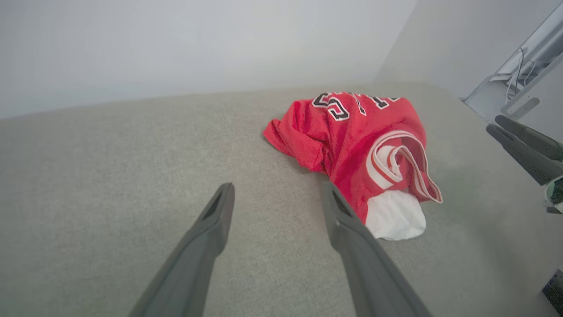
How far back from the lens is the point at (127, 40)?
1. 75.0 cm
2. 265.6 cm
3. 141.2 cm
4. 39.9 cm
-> 4
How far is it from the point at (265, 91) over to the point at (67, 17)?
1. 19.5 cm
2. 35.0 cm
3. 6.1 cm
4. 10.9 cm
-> 2
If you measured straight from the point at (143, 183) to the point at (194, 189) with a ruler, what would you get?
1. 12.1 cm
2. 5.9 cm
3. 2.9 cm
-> 2
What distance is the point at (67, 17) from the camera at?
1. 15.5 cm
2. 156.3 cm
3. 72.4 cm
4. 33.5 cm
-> 4
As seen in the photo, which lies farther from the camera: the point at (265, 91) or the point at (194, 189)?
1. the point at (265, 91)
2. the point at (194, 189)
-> 1
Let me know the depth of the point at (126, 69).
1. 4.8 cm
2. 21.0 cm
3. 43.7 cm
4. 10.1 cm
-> 3
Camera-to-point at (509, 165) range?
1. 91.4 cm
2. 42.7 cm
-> 2
